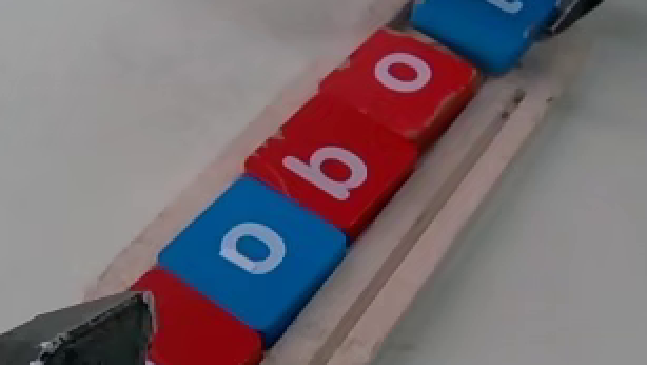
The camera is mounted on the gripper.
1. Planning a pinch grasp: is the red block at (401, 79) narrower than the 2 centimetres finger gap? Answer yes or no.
No.
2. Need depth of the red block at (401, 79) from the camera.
Maybe 21.9 centimetres.
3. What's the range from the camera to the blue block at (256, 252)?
Its depth is about 18.8 centimetres.
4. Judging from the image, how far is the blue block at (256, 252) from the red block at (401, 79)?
Roughly 6.5 centimetres.
